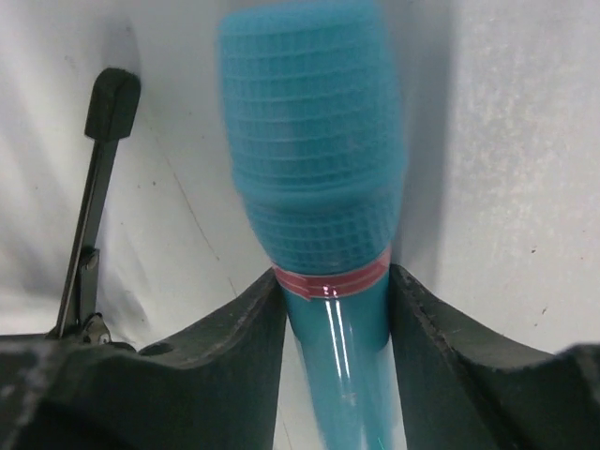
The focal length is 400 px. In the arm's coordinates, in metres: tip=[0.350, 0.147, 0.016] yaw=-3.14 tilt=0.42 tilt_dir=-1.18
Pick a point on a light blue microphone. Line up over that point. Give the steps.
Light blue microphone: at (312, 142)
Going straight down, the gripper lands at: (337, 273)
Gap right in the picture ~ 0.001 m
Gap up in the picture ~ 0.061 m
Picture right, in the arm's axes = (cos(yaw), sin(yaw)) = (cos(-3.14), sin(-3.14)) = (-1.000, -0.002)
Picture up, in the arm's axes = (-sin(yaw), cos(yaw)) = (0.002, -1.000)
Move = gap right * picture right + gap up * picture up = 0.001 * (-1.000, -0.002) + 0.061 * (0.002, -1.000) = (-0.001, -0.061) m
Goal = tip + move = (0.350, 0.147) + (-0.001, -0.061) = (0.349, 0.086) m
Distance to move = sqrt((-0.001)**2 + (-0.061)**2) = 0.061 m
Lined up before the move (within 0.02 m)? 0.061 >= 0.02, so no
